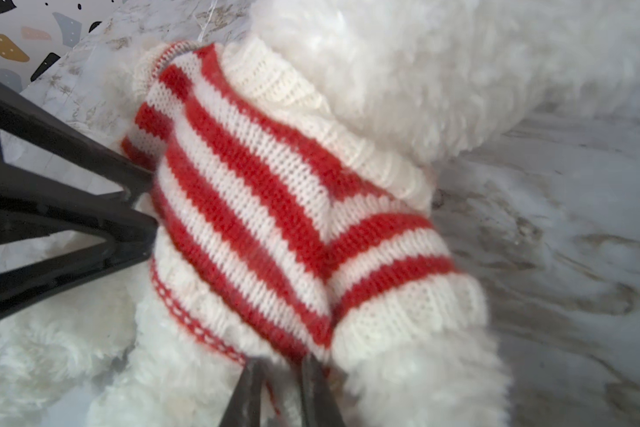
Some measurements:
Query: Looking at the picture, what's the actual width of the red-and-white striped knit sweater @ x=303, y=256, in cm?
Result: 8 cm.
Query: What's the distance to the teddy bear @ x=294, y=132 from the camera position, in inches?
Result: 3 in.
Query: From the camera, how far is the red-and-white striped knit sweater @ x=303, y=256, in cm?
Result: 8 cm.
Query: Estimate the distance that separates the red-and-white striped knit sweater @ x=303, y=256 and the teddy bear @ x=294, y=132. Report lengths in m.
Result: 0.03 m.
